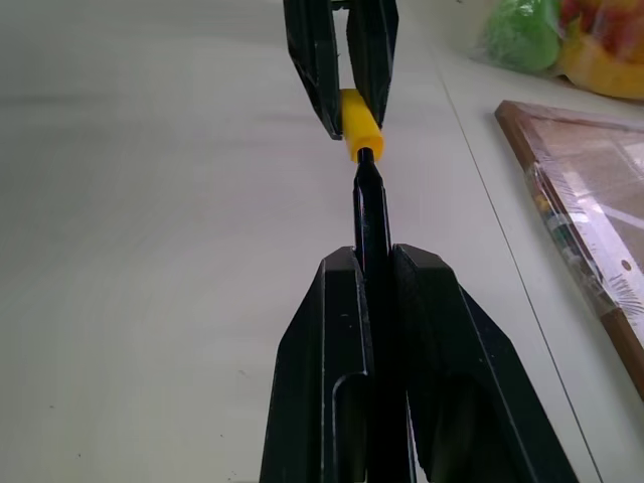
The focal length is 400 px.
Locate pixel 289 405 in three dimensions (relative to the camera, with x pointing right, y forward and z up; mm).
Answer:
(-4, 58, -24)

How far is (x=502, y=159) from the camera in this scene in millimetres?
361

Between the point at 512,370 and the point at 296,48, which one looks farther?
the point at 296,48

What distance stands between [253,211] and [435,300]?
0.203 metres

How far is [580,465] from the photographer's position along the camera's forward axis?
218 mm

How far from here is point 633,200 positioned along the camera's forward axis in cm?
34.8

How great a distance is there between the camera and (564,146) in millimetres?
365

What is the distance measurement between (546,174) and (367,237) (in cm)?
30.2

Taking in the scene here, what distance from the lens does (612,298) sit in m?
0.268

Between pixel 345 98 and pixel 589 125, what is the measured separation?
37.7cm

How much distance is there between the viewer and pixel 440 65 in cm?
43.8

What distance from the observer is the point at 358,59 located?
148 mm

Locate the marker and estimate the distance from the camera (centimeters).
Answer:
(370, 217), 10.0 centimeters

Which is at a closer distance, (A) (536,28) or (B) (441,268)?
(B) (441,268)

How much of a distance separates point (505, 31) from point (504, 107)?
0.357ft

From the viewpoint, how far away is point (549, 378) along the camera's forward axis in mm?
246

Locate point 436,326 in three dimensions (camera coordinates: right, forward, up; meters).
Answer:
(0.019, 0.064, -0.014)

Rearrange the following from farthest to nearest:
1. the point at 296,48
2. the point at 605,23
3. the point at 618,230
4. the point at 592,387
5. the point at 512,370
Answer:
the point at 605,23
the point at 618,230
the point at 592,387
the point at 296,48
the point at 512,370
